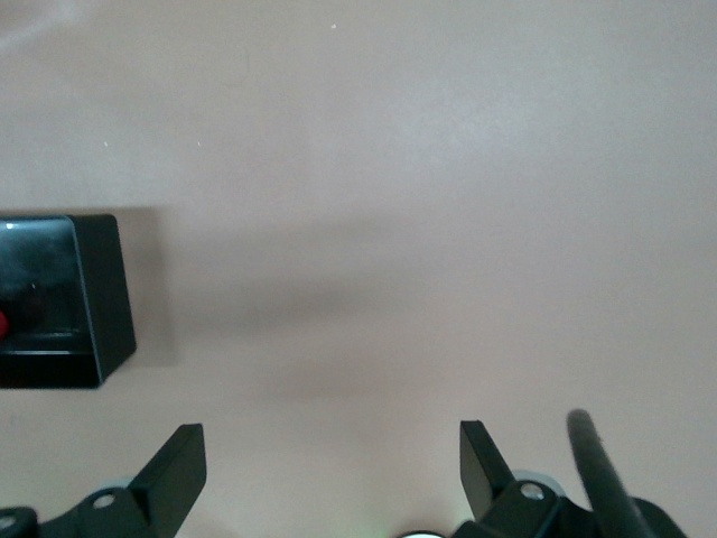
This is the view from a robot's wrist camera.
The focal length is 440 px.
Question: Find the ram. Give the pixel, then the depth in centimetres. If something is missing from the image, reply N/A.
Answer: N/A

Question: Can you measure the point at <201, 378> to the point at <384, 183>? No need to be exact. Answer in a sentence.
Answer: The actual distance between the point at <201, 378> and the point at <384, 183> is close to 42 cm.

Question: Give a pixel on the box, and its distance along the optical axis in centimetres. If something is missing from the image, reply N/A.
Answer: <67, 295>, 66 cm

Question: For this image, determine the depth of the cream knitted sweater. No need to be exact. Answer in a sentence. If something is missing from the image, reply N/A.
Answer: N/A

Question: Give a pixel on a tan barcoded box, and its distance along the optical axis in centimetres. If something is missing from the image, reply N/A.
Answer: N/A

